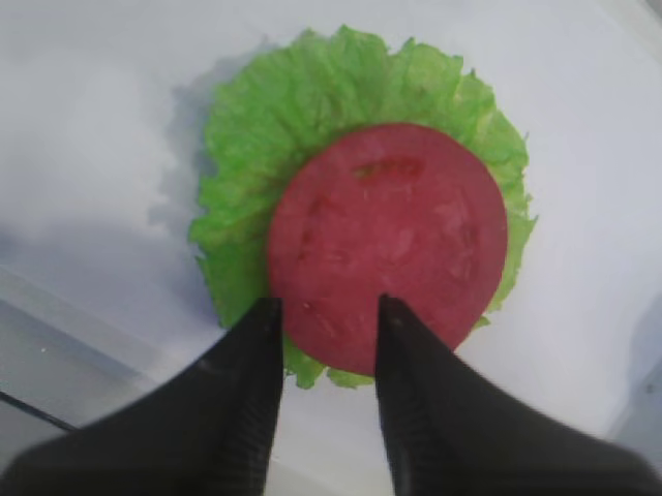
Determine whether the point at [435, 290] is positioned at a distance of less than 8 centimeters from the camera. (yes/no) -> No
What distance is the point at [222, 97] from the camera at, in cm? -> 15 centimeters
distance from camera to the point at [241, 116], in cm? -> 15 centimeters
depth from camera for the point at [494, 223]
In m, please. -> 0.16 meters
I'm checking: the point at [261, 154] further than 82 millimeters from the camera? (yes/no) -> Yes
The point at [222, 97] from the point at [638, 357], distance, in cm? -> 21 centimeters
